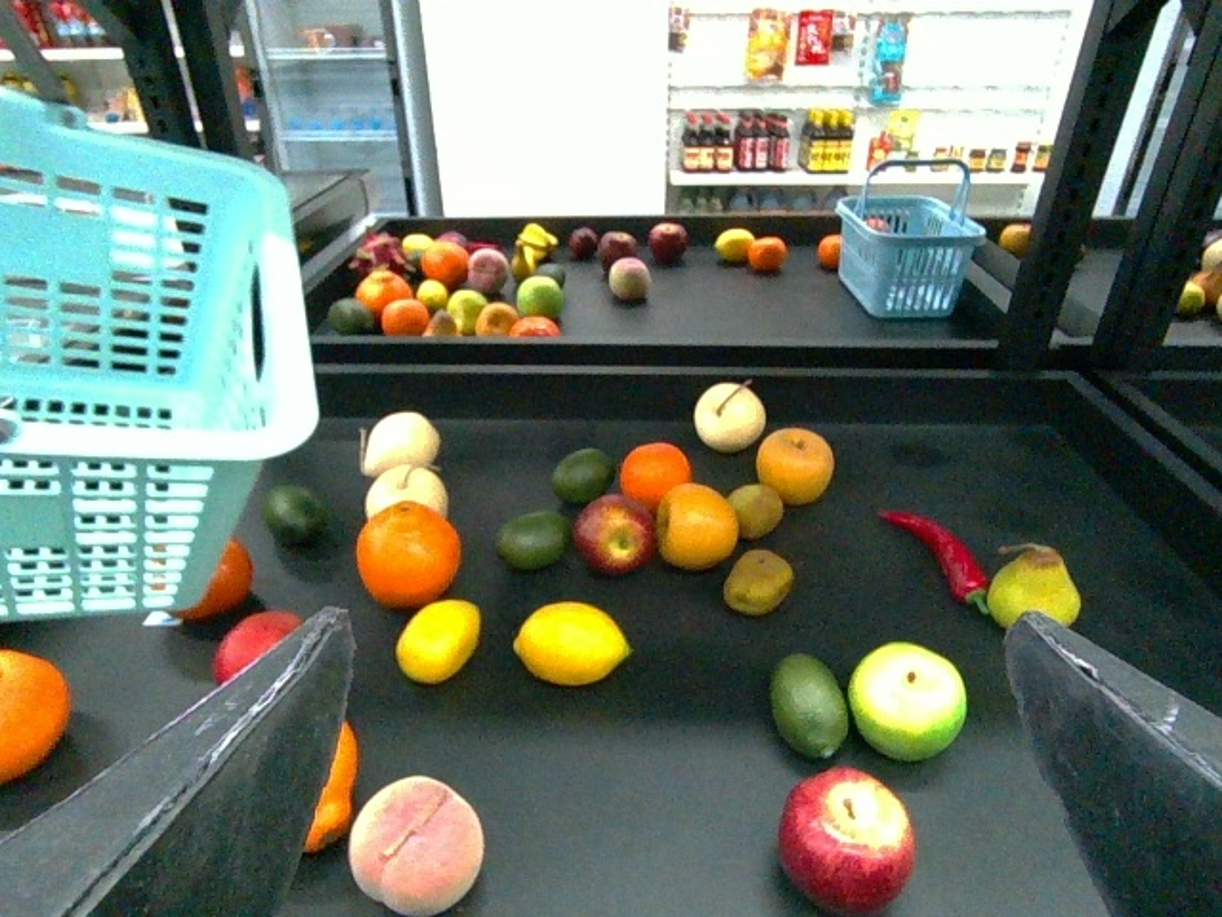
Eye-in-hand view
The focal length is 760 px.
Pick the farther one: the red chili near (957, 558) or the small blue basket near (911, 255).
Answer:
The small blue basket.
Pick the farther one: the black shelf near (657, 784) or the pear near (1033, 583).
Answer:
The pear.
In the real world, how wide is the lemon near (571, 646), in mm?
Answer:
Approx. 81 millimeters.
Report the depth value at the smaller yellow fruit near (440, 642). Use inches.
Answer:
Approx. 24.8 inches.
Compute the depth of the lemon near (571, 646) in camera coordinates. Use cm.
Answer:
Approx. 62.1 centimeters.
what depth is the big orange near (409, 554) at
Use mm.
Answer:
Approx. 686 millimeters.
